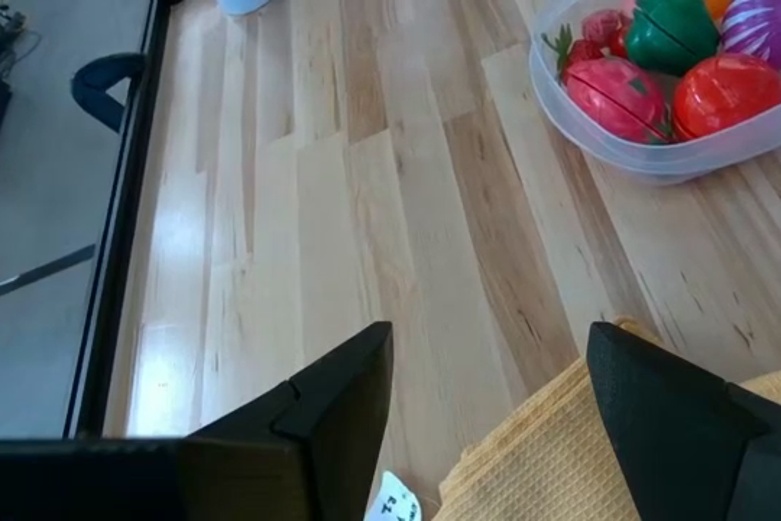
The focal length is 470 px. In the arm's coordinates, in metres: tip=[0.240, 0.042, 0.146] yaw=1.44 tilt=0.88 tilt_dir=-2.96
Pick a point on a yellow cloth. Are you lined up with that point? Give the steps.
Yellow cloth: pixel (538, 472)
Where the gripper would land if lowered vertically: (576, 422)
Offset right in the picture ≈ -0.021 m
Offset up in the picture ≈ -0.020 m
Picture right, in the arm's axes = (cos(yaw), sin(yaw)) = (cos(1.44), sin(1.44)) = (0.130, 0.991)
Picture up, in the arm's axes = (-sin(yaw), cos(yaw)) = (-0.991, 0.130)
Move = offset right * picture right + offset up * picture up = -0.021 * (0.130, 0.991) + (-0.020) * (-0.991, 0.130) = (0.017, -0.023) m
Target = tip + move = (0.240, 0.042) + (0.017, -0.023) = (0.257, 0.019) m
Length of the move = sqrt(0.017^2 + (-0.023)^2) = 0.029 m
Lined up (within 0.02 m)? 0.029 >= 0.02, so no
